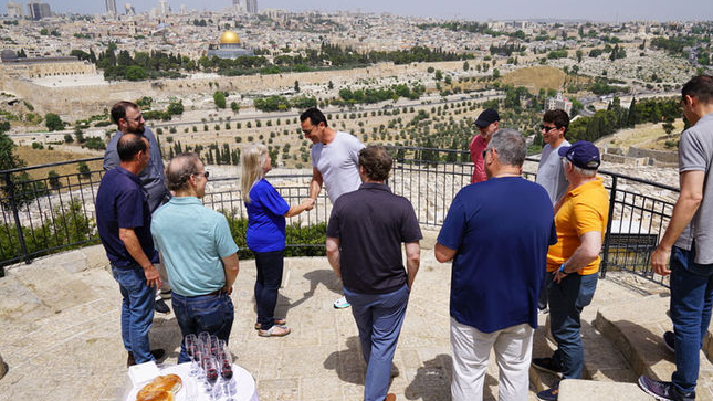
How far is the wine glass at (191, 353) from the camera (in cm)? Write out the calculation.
Edge pixels: (190, 334), (195, 377)
True span: about 22.2 cm
Span in the image = sqrt((195 - 190)^2 + (377 - 334)^2) = 43 px
Focal length: about 490 px
Depth = focal length * true span / span in the image = 490 * 22.2 / 43 = 253.0 cm
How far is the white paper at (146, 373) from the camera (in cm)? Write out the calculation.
Edge pixels: (128, 378), (160, 368)
True span: about 16.1 cm
Span in the image = sqrt((160 - 128)^2 + (378 - 368)^2) = 34 px
Depth = focal length * true span / span in the image = 490 * 16.1 / 34 = 232.0 cm
